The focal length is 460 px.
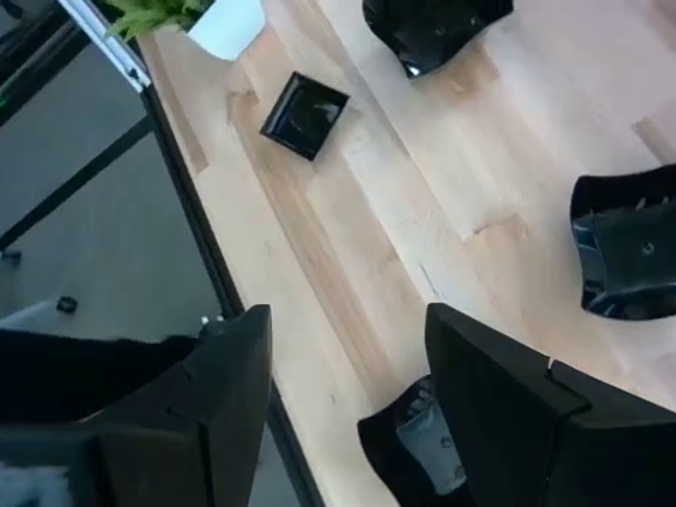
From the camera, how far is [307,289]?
380mm

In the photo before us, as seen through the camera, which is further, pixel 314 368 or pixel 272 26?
pixel 272 26

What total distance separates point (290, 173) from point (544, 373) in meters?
0.347

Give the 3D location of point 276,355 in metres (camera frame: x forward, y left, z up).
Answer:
(0.383, 0.052, -0.085)

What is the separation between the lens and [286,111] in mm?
395

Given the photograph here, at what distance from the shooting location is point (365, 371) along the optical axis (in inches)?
13.95

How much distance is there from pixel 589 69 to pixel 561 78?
0.018 meters

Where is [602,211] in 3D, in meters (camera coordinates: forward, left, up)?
(0.297, -0.167, 0.026)

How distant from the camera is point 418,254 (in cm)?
35.1

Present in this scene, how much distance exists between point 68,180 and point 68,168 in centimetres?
5.3

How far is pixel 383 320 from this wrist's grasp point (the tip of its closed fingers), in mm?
249

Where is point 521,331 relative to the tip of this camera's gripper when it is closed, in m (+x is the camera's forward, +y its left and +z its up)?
(0.209, -0.120, -0.036)

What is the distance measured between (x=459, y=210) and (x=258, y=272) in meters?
0.176

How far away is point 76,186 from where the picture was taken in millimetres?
1704

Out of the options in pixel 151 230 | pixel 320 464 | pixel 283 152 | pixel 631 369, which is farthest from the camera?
pixel 151 230

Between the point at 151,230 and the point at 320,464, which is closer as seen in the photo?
the point at 320,464

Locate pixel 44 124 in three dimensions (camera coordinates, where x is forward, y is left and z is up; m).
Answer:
(1.828, 1.222, 0.536)

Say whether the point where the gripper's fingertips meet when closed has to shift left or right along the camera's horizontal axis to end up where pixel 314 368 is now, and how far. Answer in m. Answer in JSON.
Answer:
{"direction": "left", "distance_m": 0.024}

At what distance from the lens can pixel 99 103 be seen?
1.720m

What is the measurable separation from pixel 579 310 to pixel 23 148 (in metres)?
2.213

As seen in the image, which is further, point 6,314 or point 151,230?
point 6,314

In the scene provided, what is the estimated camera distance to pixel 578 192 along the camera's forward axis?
0.938 ft

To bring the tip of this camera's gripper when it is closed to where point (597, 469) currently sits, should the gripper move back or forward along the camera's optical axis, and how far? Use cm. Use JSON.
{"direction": "back", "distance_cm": 5.4}

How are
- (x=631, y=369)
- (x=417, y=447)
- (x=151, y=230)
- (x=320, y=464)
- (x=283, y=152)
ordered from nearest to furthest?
(x=631, y=369) → (x=417, y=447) → (x=320, y=464) → (x=283, y=152) → (x=151, y=230)

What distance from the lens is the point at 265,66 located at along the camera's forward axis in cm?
42.5

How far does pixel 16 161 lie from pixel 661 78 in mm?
2241

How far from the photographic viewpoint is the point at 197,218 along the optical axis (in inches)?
17.00
